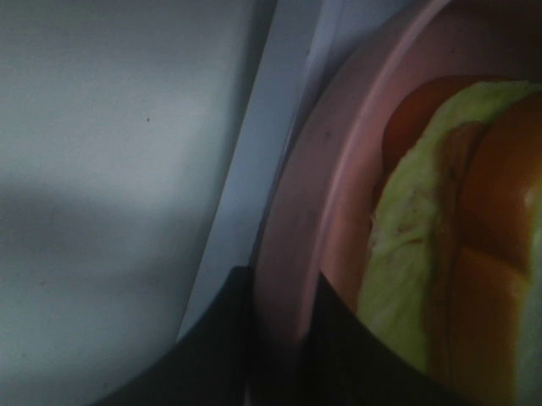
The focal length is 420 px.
Input: How far from the camera would you say pixel (214,104) is? Answer in a sentence.
Output: In camera coordinates, pixel (214,104) has a depth of 17.0 centimetres.
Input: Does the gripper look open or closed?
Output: It looks mostly closed, with its blurry dark tips on either side of a curved rim.
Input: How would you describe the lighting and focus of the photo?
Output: The photo is dim and rather soft, with the dark shapes at the bottom edge especially blurred.
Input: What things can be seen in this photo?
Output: A pinkish dish with a curved rim, orange and leafy green food-like items, a pale surface with a grey strip, and dark gripper tips.
